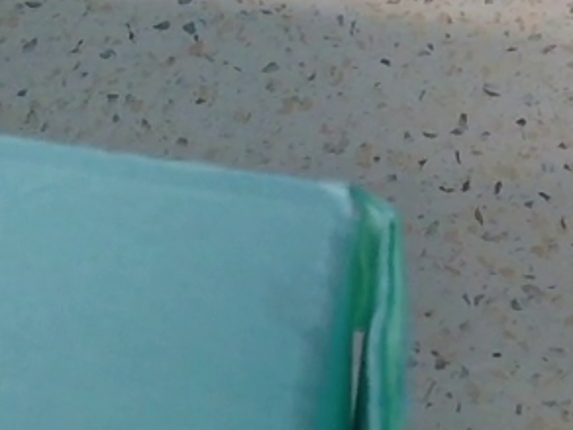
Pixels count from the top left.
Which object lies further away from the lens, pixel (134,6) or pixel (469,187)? pixel (134,6)
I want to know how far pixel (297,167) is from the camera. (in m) roughly 0.166 m
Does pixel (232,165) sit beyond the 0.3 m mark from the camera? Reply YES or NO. NO
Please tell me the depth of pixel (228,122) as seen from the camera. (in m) roughly 0.173 m
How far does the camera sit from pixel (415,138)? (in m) roughly 0.165 m
